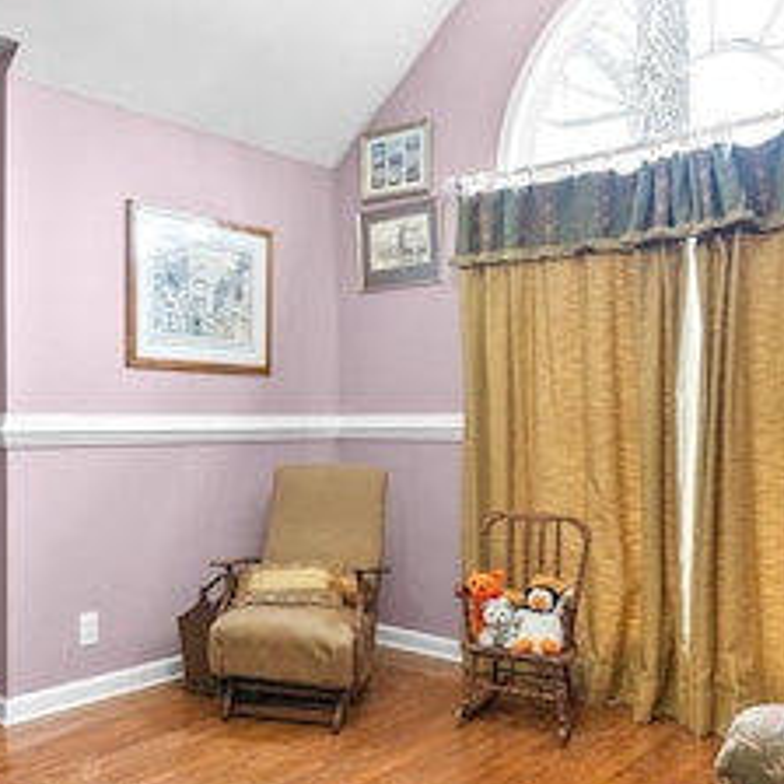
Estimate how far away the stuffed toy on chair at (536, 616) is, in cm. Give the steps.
Edges: (541, 576), (541, 657)
Physical span ≈ 27.9 cm
Span in pixels = 657 - 576 = 81 px
Focal length ≈ 860 px
Distance = focal length · physical span / span in pixels = 860 · 27.9 / 81 = 296.2 cm
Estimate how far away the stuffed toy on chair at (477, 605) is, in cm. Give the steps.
Edges: (471, 571), (480, 643)
Physical span ≈ 25.5 cm
Span in pixels = √((480 - 471)² + (643 - 571)²) = 73 px
Distance = focal length · physical span / span in pixels = 860 · 25.5 / 73 = 300.4 cm
